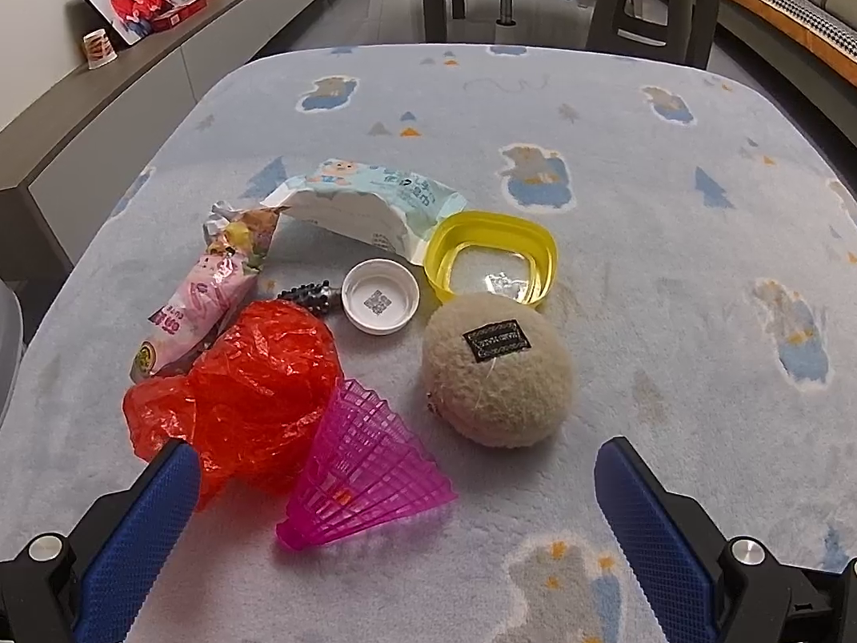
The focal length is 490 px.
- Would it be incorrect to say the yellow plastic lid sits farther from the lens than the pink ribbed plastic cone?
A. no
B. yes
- A
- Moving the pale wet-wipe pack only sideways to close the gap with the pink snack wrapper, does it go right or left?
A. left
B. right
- A
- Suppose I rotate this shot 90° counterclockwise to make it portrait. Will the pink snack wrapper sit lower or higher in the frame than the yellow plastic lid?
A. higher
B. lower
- B
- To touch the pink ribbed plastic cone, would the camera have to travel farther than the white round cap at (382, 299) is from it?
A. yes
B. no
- B
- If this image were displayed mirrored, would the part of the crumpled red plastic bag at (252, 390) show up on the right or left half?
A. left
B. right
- B
